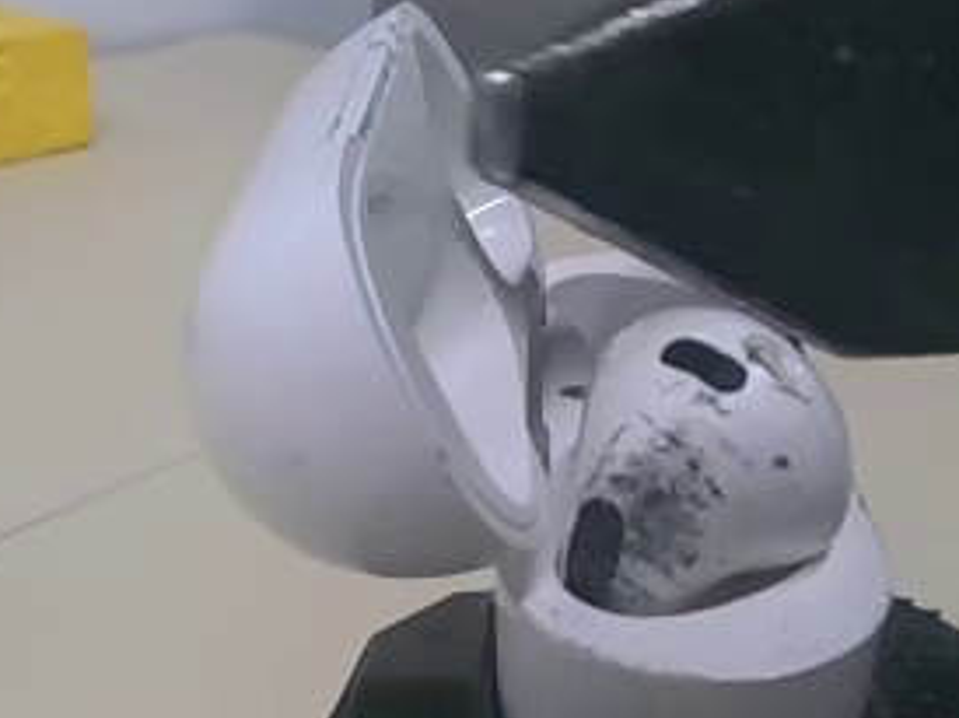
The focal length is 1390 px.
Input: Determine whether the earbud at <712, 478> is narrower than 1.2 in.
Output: Yes
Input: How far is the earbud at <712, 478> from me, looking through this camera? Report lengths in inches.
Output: ~2.6 in
